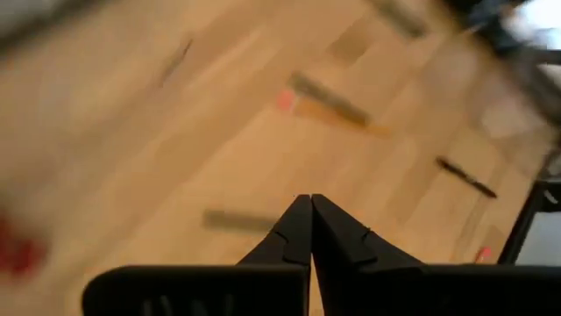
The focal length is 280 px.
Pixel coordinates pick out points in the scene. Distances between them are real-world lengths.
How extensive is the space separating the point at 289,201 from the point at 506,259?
0.419 meters

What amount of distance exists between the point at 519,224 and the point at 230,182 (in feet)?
1.786

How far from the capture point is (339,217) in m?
0.082

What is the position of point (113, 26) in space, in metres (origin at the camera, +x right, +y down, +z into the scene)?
(-0.218, -0.172, 0.362)

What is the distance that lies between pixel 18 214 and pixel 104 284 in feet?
1.213

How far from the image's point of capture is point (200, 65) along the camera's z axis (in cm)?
38.9

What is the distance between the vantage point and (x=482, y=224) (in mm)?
499

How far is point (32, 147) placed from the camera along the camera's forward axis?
311 mm

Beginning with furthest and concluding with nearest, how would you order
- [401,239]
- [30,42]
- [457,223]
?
[457,223]
[401,239]
[30,42]

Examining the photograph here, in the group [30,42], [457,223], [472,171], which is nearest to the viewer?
[30,42]

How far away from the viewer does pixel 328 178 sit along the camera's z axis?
0.419m

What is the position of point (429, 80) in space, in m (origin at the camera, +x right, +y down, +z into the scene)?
(0.272, -0.149, 0.522)

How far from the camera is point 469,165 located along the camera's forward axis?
0.514 metres

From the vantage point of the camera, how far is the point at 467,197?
49.9cm

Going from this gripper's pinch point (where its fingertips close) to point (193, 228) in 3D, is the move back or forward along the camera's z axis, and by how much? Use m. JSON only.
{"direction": "forward", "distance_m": 0.239}

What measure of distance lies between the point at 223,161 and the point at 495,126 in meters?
0.536

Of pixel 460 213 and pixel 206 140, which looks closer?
pixel 206 140

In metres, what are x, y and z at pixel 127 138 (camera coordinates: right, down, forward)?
(-0.190, -0.027, 0.344)

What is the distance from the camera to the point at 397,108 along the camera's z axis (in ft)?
1.590

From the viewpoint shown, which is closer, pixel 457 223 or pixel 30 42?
pixel 30 42

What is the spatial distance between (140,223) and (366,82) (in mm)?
395

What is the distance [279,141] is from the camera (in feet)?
1.329

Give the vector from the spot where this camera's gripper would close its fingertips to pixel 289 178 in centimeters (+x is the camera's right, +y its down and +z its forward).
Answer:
(-0.1, 0.6, 29.0)

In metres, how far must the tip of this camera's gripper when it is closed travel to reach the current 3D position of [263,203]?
0.277

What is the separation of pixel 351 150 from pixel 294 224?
1.242ft

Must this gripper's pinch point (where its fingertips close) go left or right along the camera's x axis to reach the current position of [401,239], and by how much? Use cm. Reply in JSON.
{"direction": "right", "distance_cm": 17.4}

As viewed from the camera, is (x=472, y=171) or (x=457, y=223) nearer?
(x=457, y=223)
